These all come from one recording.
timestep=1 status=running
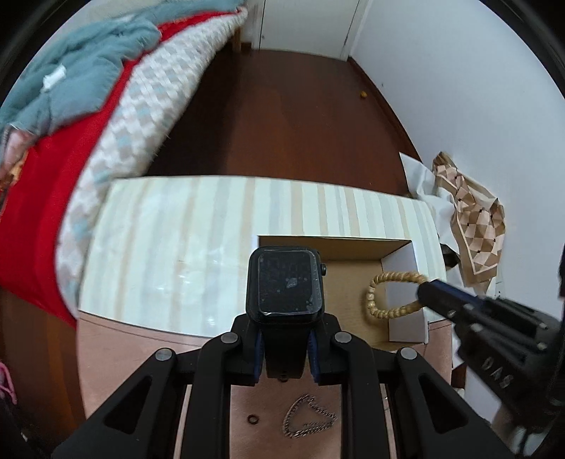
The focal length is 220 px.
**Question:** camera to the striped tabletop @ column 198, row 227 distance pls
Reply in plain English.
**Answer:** Roughly 26.2 centimeters.

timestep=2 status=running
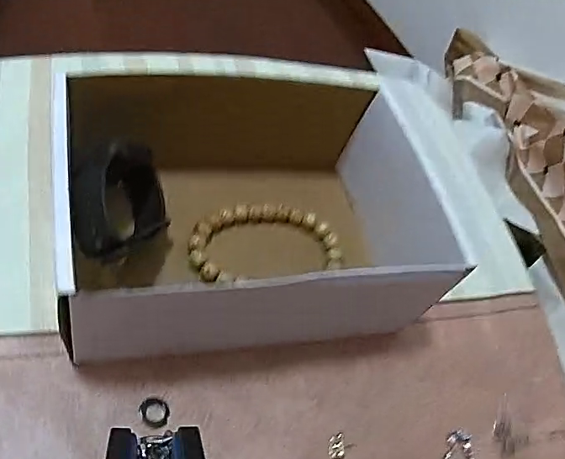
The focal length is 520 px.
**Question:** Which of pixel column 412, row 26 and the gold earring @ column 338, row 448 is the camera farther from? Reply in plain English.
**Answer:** Pixel column 412, row 26 is the more distant one.

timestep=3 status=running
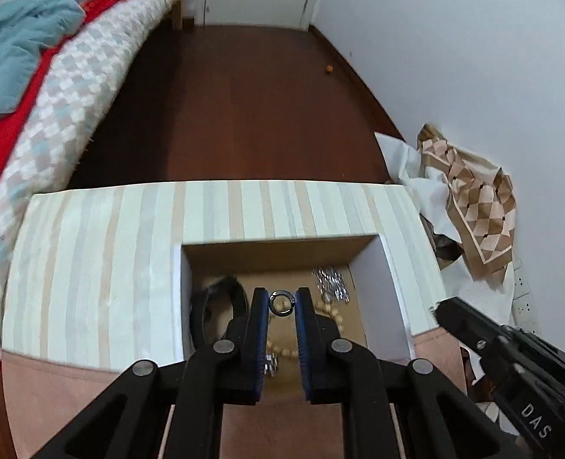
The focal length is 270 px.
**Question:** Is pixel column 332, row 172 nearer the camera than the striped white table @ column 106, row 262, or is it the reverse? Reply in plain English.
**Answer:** Should be the striped white table @ column 106, row 262.

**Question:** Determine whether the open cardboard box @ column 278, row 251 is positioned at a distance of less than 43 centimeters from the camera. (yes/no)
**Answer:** yes

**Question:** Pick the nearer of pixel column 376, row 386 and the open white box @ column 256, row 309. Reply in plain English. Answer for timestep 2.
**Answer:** The open white box @ column 256, row 309 is nearer.

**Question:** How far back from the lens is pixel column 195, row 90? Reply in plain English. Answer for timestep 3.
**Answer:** 107.6 centimeters.

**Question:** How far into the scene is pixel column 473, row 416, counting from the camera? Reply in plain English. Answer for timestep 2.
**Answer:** Somewhere near 27.2 centimeters.

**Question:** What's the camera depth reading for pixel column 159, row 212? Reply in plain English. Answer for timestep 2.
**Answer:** About 26.7 centimeters.

